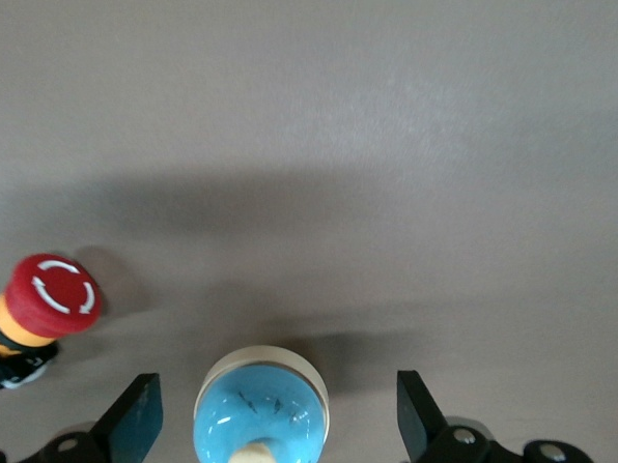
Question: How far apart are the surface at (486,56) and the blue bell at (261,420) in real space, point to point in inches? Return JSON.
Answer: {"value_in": 7.1}

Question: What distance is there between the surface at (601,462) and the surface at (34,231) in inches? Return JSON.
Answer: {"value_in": 11.9}

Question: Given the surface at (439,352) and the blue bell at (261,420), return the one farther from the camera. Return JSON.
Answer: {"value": "surface at (439,352)"}

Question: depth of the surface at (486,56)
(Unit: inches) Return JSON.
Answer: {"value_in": 6.8}

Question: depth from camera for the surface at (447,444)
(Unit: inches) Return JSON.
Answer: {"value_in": 4.0}

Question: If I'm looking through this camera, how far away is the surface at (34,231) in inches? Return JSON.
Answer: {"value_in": 7.2}

